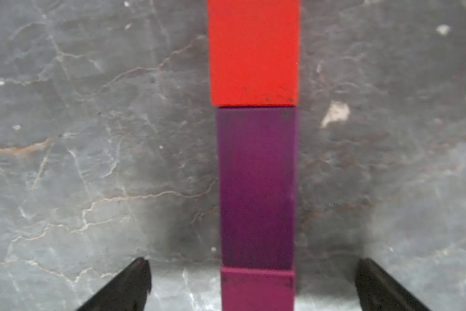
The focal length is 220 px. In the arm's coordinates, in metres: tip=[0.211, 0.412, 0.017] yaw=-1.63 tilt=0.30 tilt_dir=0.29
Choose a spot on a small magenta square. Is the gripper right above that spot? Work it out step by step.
Small magenta square: at (257, 299)
Where the gripper would land: (260, 267)
Error right in the picture ≈ -0.001 m
Error up in the picture ≈ -0.005 m
Picture right, in the arm's axes = (cos(yaw), sin(yaw)) = (cos(-1.63), sin(-1.63)) = (-0.059, -0.998)
Picture up, in the arm's axes = (-sin(yaw), cos(yaw)) = (0.998, -0.059)
Move = error right × picture right + error up × picture up = -0.001 × (-0.059, -0.998) + (-0.005) × (0.998, -0.059) = (-0.005, 0.001) m
New position = tip + move = (0.211, 0.412) + (-0.005, 0.001) = (0.206, 0.413) m
Distance to move = √((-0.005)² + 0.001²) = 0.005 m
Lined up (within 0.02 m)? 0.005 < 0.02, so yes
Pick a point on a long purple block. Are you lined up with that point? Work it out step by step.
Long purple block: at (256, 187)
Where the gripper would land: (260, 267)
Error right in the picture ≈ -0.001 m
Error up in the picture ≈ 0.038 m
Picture right, in the arm's axes = (cos(yaw), sin(yaw)) = (cos(-1.63), sin(-1.63)) = (-0.059, -0.998)
Picture up, in the arm's axes = (-sin(yaw), cos(yaw)) = (0.998, -0.059)
Move = error right × picture right + error up × picture up = -0.001 × (-0.059, -0.998) + 0.038 × (0.998, -0.059) = (0.038, -0.001) m
New position = tip + move = (0.211, 0.412) + (0.038, -0.001) = (0.249, 0.411) m
Distance to move = √(0.038² + (-0.001)²) = 0.038 m
Lined up (within 0.02 m)? 0.038 ≥ 0.02, so no
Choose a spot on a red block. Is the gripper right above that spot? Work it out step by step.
Red block: at (253, 25)
Where the gripper would land: (260, 267)
Error right in the picture ≈ -0.002 m
Error up in the picture ≈ 0.088 m
Picture right, in the arm's axes = (cos(yaw), sin(yaw)) = (cos(-1.63), sin(-1.63)) = (-0.059, -0.998)
Picture up, in the arm's axes = (-sin(yaw), cos(yaw)) = (0.998, -0.059)
Move = error right × picture right + error up × picture up = -0.002 × (-0.059, -0.998) + 0.088 × (0.998, -0.059) = (0.088, -0.003) m
New position = tip + move = (0.211, 0.412) + (0.088, -0.003) = (0.299, 0.409) m
Distance to move = √(0.088² + (-0.003)²) = 0.088 m
Lined up (within 0.02 m)? 0.088 ≥ 0.02, so no
